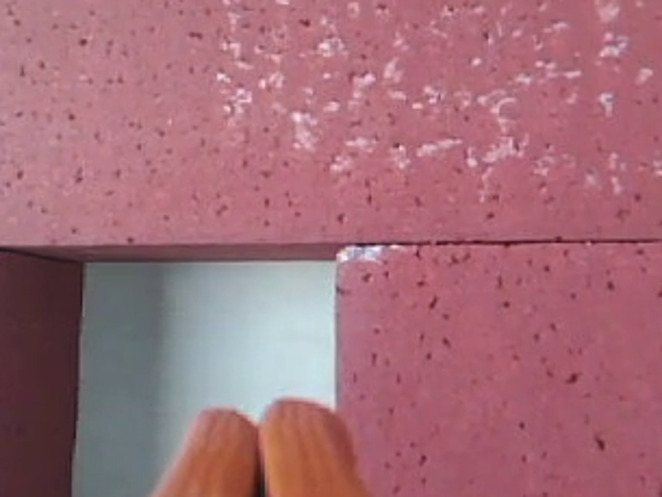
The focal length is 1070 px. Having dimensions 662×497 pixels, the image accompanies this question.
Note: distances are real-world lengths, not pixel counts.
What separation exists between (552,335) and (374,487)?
0.051 meters

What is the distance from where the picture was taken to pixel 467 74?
0.793ft

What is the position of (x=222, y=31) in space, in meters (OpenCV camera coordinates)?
(-0.026, -0.053, 0.256)

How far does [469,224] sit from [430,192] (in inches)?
0.45

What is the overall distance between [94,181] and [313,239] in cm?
5.8

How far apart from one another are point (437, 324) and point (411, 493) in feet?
0.121

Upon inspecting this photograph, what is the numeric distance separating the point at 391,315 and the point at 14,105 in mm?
111

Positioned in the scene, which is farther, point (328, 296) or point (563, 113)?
point (328, 296)

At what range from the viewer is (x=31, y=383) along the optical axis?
0.920 ft

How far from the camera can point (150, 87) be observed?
259 millimetres

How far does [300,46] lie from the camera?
9.89 inches

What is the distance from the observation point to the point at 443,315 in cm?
23.7

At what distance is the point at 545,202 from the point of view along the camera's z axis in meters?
0.235

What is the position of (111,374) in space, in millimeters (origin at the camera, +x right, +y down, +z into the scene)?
(-63, 36, 305)

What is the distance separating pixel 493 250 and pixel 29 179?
0.381 ft

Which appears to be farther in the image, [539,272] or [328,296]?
[328,296]

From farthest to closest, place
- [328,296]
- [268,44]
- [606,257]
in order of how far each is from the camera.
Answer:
1. [328,296]
2. [268,44]
3. [606,257]

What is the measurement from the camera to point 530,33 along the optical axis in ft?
0.785

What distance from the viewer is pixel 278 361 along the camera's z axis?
29.5 cm

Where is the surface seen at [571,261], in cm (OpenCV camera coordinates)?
(5.1, 0.3, 23.2)

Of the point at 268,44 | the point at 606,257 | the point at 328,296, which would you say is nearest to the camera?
the point at 606,257

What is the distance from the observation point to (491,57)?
241mm

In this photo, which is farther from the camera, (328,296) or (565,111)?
(328,296)
